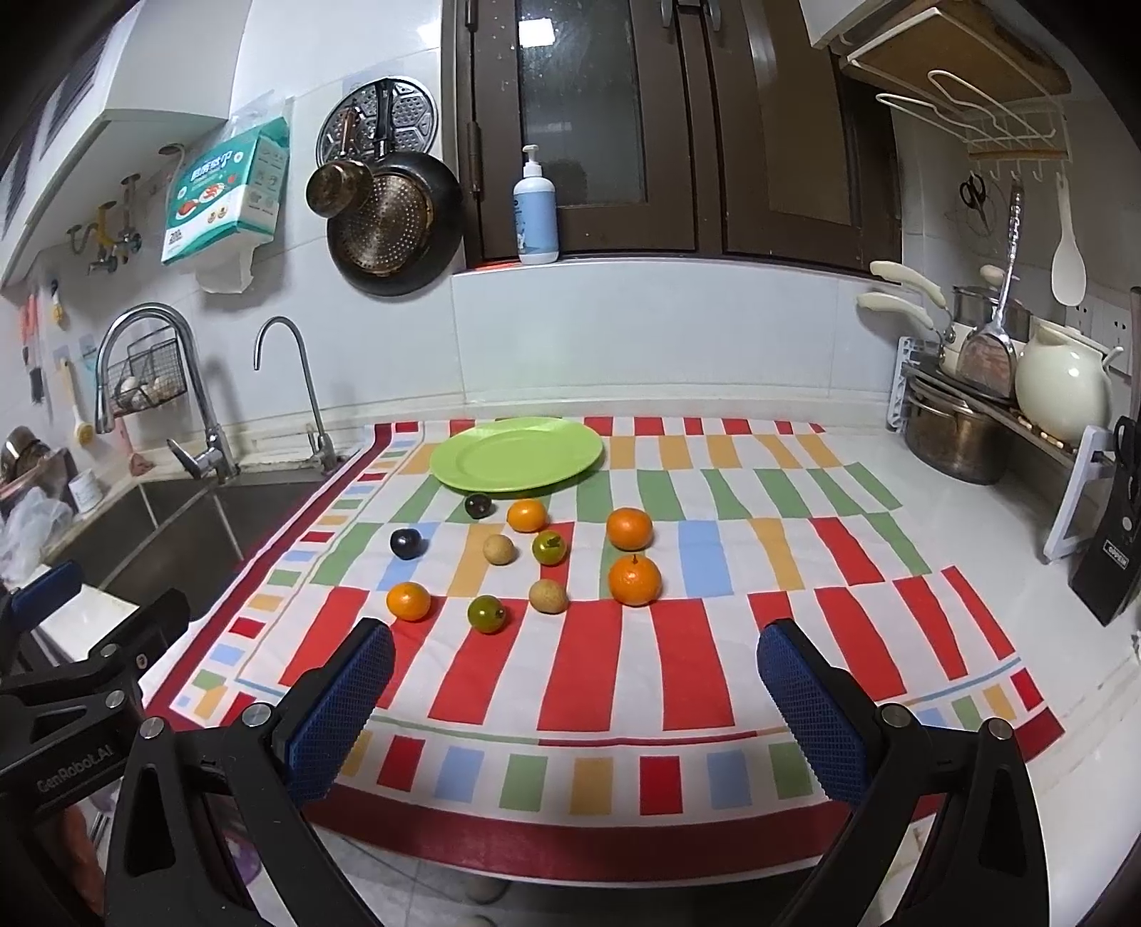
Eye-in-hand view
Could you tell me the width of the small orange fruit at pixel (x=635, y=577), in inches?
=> Approx. 1.5 in.
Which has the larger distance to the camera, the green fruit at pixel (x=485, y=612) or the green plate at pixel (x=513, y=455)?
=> The green plate.
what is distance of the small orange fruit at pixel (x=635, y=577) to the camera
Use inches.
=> Approx. 12.4 in.
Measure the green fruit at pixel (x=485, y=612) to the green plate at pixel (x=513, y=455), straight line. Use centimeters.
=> Approx. 30.6 cm.
